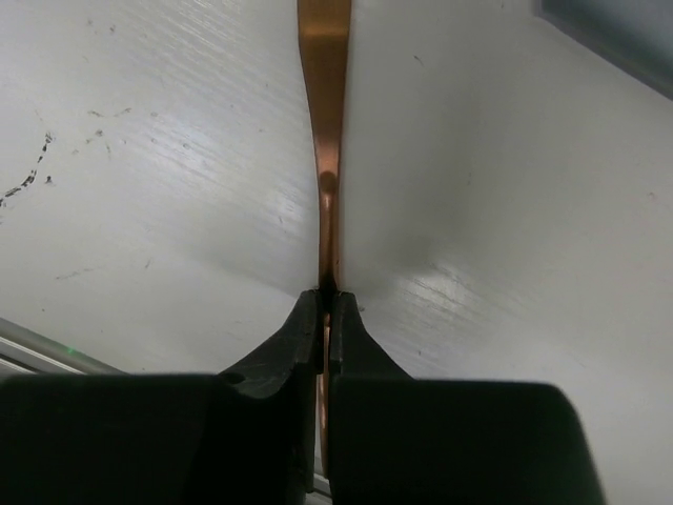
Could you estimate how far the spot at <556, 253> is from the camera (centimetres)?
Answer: About 14 centimetres.
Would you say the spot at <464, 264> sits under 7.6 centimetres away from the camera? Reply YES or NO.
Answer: NO.
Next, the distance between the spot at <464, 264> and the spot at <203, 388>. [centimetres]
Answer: About 12 centimetres.
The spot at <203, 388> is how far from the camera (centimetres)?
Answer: About 3 centimetres.
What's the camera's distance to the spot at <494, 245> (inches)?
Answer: About 5 inches.
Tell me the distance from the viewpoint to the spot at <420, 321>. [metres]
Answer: About 0.15 metres.
